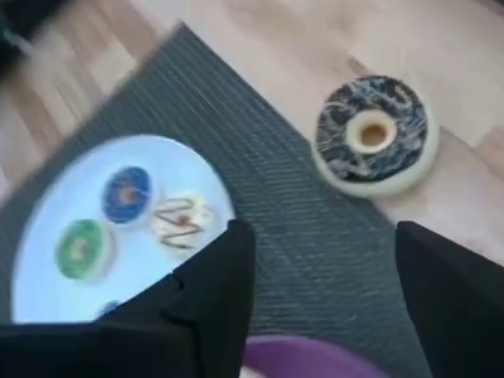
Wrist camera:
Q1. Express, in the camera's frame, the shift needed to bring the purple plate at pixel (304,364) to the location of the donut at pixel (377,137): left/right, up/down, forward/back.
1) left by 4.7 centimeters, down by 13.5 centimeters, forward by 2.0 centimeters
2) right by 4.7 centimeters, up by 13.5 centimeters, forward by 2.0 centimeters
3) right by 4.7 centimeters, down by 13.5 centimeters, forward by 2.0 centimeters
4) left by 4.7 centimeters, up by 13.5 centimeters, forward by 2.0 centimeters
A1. 2

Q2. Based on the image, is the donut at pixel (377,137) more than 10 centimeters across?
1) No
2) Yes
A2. 1

